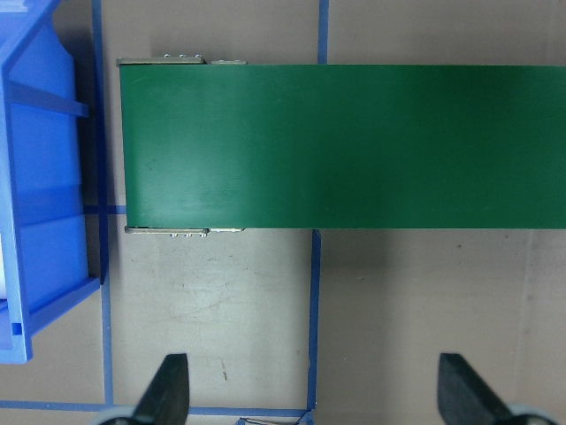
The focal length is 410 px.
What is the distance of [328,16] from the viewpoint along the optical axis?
42.1 centimetres

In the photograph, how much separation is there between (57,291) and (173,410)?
1.056 ft

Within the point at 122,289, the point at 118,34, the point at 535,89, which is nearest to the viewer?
the point at 535,89

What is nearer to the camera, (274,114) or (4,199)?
(4,199)

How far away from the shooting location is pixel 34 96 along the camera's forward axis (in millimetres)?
339

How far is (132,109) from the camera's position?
0.37m

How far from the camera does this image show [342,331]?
0.46 m

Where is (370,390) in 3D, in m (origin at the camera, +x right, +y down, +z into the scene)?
(0.097, 0.206, 0.472)

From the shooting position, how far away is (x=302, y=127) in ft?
1.23

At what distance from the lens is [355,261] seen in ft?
1.49

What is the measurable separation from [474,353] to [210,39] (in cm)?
45.2

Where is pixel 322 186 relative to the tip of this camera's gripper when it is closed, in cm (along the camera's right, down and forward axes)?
(2.1, -8.2, 22.2)

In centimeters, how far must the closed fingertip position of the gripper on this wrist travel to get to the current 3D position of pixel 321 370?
33.4

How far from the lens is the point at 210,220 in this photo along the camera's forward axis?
0.39 m

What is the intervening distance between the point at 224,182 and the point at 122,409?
0.999 ft

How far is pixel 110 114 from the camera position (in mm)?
434

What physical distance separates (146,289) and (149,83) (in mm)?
224

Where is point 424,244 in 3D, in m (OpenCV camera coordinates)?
(0.151, 0.037, 0.452)

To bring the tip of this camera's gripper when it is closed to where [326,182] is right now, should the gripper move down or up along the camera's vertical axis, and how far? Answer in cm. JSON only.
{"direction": "up", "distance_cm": 8.5}

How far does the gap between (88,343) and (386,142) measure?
1.291 ft

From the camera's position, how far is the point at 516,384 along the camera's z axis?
0.47m

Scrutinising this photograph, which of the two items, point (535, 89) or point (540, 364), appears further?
point (540, 364)

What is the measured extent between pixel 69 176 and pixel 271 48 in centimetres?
24.4

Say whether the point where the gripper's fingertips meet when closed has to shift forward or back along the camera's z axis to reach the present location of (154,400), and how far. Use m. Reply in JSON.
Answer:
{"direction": "back", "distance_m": 0.048}

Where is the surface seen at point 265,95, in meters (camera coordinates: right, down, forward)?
(-0.019, -0.106, 0.371)

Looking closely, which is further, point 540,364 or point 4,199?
point 540,364

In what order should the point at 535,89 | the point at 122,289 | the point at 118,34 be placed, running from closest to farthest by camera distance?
the point at 535,89 < the point at 118,34 < the point at 122,289
